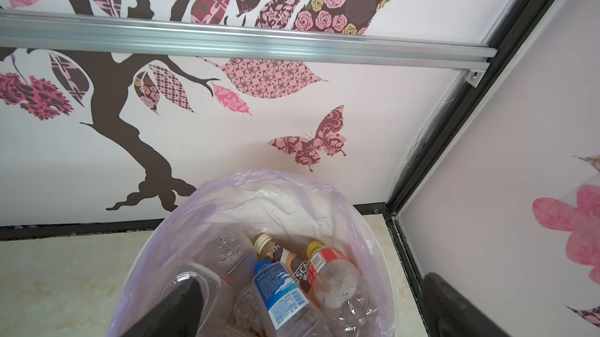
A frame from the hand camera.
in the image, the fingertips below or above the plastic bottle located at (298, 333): above
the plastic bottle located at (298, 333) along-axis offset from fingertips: 2.8in
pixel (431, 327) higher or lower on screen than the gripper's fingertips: lower
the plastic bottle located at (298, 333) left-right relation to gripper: left
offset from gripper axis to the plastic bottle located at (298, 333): 0.4in to the left / 6.6in down
